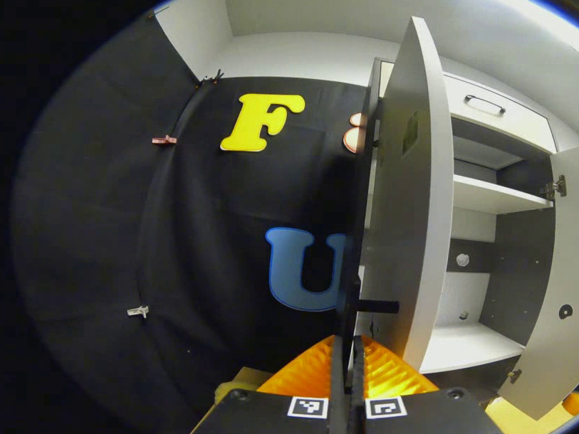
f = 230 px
What's the camera depth reading for pixel x=263, y=251?
Answer: roughly 75.9 cm
Give me the range from the camera to pixel x=454, y=319.
Answer: roughly 53.6 cm
Okay, pixel x=204, y=364 versus pixel x=337, y=402: which one's closer to the camera?
Answer: pixel x=337, y=402
what is distance of pixel x=326, y=250 to the camera
Answer: roughly 72.8 cm
What's the distance between pixel x=337, y=402 and pixel x=234, y=210?
Answer: roughly 76.1 cm
Please report the distance between the lens and pixel x=234, y=210.
Answer: roughly 78.2 cm
Tell me how far into the scene pixel x=441, y=262 sits, measured from the camera.
Answer: roughly 9.9 cm
How far from pixel x=326, y=250 is pixel x=263, y=251?
Answer: roughly 21.3 cm
